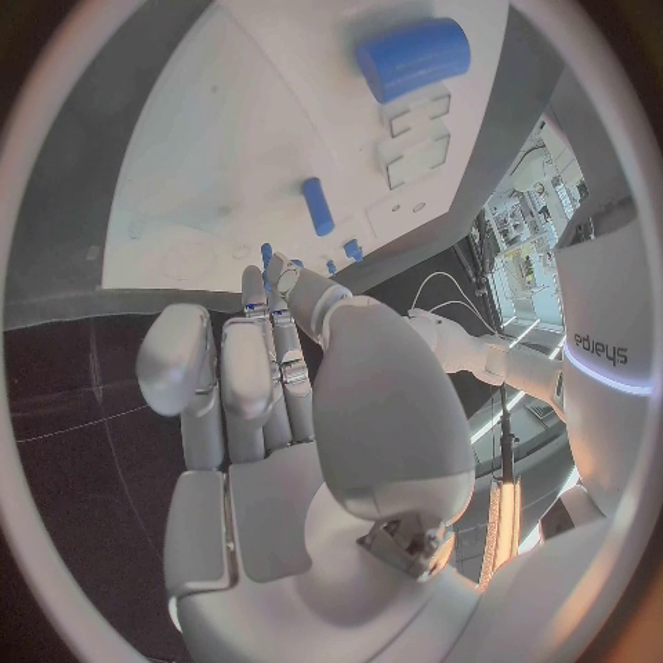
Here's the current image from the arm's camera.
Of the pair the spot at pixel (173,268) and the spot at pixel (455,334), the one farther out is the spot at pixel (455,334).
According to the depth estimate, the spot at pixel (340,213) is 20.9 cm from the camera.
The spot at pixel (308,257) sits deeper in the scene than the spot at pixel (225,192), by 17.5 cm.
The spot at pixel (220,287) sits 26.0 cm from the camera.
